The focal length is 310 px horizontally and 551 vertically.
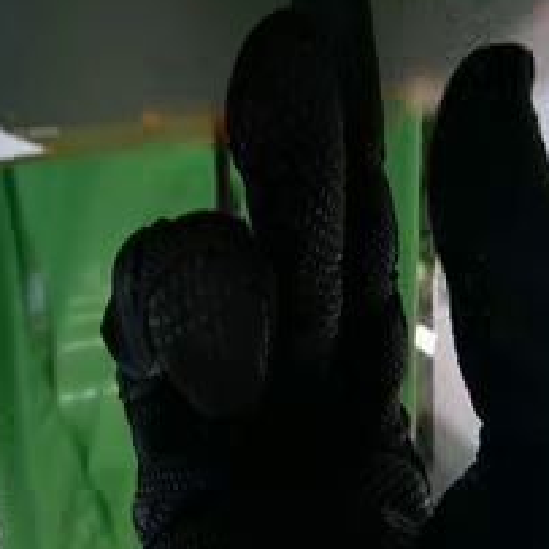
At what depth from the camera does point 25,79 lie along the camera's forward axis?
0.195m

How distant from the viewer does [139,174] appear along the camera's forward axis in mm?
1197

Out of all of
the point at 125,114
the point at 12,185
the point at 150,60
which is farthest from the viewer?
the point at 12,185

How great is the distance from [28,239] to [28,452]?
0.477m

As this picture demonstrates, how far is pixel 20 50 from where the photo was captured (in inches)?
6.59

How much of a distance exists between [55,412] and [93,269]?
0.364 metres

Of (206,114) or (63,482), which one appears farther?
(63,482)

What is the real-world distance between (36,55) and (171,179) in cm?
109.2

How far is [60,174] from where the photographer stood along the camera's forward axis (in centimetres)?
115.3

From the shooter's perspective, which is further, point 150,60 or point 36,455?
point 36,455

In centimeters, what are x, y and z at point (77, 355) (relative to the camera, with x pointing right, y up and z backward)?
(-78.9, -18.2, -121.7)

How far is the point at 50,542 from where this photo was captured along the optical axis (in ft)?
4.130

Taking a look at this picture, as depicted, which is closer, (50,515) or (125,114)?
(125,114)

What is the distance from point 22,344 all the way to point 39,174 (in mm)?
374

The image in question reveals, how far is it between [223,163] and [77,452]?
1217 mm

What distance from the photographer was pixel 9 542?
1211 millimetres

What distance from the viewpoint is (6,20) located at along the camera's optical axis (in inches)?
5.75

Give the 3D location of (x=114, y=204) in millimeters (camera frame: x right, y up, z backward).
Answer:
(-624, 155, -1191)

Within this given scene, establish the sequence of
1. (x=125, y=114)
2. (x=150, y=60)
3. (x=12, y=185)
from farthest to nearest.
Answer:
(x=12, y=185) > (x=125, y=114) > (x=150, y=60)

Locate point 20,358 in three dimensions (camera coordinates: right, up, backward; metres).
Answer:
(-0.978, -0.181, -1.170)

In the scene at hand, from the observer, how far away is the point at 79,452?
125.7 cm

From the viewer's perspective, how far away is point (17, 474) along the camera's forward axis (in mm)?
1197

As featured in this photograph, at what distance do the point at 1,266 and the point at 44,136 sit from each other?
3.799 feet
